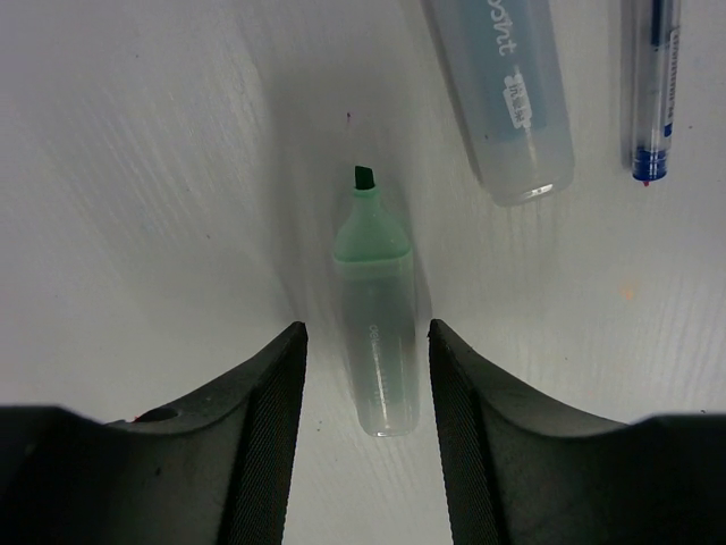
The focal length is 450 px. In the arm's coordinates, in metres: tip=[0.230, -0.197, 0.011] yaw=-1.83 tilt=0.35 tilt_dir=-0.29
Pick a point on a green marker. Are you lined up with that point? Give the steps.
Green marker: at (374, 252)
Where the gripper would land: (364, 329)
Gap right in the picture: about 0.004 m
Gap up in the picture: about 0.032 m
Picture right, in the arm's axes = (cos(yaw), sin(yaw)) = (cos(-1.83), sin(-1.83)) = (-0.256, -0.967)
Picture up, in the arm's axes = (-sin(yaw), cos(yaw)) = (0.967, -0.256)
Move = gap right * picture right + gap up * picture up = 0.004 * (-0.256, -0.967) + 0.032 * (0.967, -0.256) = (0.030, -0.012) m
Goal = tip + move = (0.230, -0.197) + (0.030, -0.012) = (0.260, -0.209) m
Distance to move = sqrt(0.030^2 + (-0.012)^2) = 0.032 m
Lined up (within 0.02 m)? 0.032 >= 0.02, so no
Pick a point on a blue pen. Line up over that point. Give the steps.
Blue pen: at (656, 63)
Where the gripper would land: (364, 329)
Gap right in the picture: about 0.074 m
Gap up in the picture: about 0.081 m
Picture right, in the arm's axes = (cos(yaw), sin(yaw)) = (cos(-1.83), sin(-1.83)) = (-0.256, -0.967)
Picture up, in the arm's axes = (-sin(yaw), cos(yaw)) = (0.967, -0.256)
Move = gap right * picture right + gap up * picture up = 0.074 * (-0.256, -0.967) + 0.081 * (0.967, -0.256) = (0.059, -0.092) m
Goal = tip + move = (0.230, -0.197) + (0.059, -0.092) = (0.289, -0.289) m
Distance to move = sqrt(0.059^2 + (-0.092)^2) = 0.109 m
Already lined up (within 0.02 m)? 0.109 >= 0.02, so no
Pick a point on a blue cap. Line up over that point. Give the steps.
Blue cap: at (649, 164)
Where the gripper would land: (364, 329)
Gap right in the picture: about 0.077 m
Gap up in the picture: about 0.057 m
Picture right, in the arm's axes = (cos(yaw), sin(yaw)) = (cos(-1.83), sin(-1.83)) = (-0.256, -0.967)
Picture up, in the arm's axes = (-sin(yaw), cos(yaw)) = (0.967, -0.256)
Move = gap right * picture right + gap up * picture up = 0.077 * (-0.256, -0.967) + 0.057 * (0.967, -0.256) = (0.035, -0.089) m
Goal = tip + move = (0.230, -0.197) + (0.035, -0.089) = (0.265, -0.286) m
Distance to move = sqrt(0.035^2 + (-0.089)^2) = 0.096 m
Already lined up (within 0.02 m)? 0.096 >= 0.02, so no
